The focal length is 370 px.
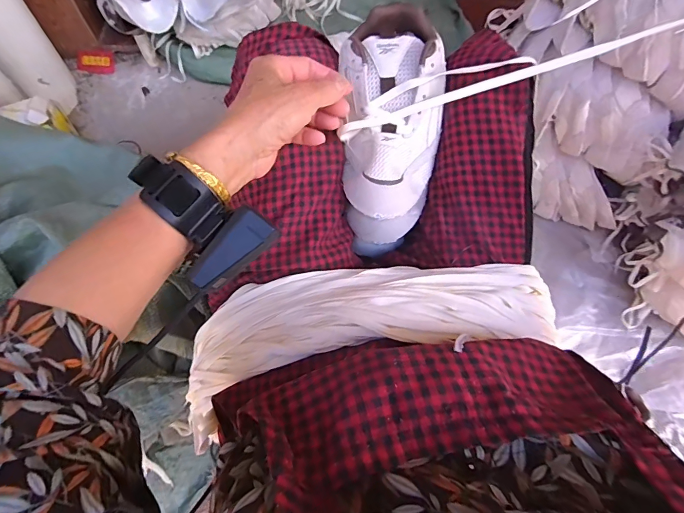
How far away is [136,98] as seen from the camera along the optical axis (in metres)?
0.871

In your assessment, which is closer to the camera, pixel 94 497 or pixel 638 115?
pixel 94 497

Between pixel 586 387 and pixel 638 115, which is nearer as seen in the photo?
pixel 586 387

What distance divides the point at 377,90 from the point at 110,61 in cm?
83.9

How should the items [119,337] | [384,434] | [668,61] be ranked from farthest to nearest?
[668,61] > [119,337] > [384,434]

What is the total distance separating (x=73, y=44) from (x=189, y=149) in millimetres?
908

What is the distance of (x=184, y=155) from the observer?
25.2cm

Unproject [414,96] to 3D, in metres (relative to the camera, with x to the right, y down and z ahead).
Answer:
(0.072, -0.160, 0.376)

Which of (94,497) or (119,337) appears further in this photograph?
(119,337)

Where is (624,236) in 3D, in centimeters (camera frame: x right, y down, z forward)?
(59.3, -4.4, 81.0)

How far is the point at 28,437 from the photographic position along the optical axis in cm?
18.9

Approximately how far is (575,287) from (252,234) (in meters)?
0.772

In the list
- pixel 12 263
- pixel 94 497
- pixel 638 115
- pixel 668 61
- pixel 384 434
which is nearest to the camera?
pixel 94 497

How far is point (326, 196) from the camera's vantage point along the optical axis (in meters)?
0.396

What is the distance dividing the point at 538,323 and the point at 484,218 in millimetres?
115

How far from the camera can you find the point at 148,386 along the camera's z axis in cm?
48.7

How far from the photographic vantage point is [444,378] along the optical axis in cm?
23.5

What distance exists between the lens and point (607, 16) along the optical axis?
600 millimetres

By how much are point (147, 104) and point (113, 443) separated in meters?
0.866

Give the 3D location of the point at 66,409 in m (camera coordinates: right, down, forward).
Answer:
(-0.155, 0.086, 0.207)

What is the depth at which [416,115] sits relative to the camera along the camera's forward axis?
382 millimetres

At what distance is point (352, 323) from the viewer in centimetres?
32.1

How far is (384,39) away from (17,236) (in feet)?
1.722
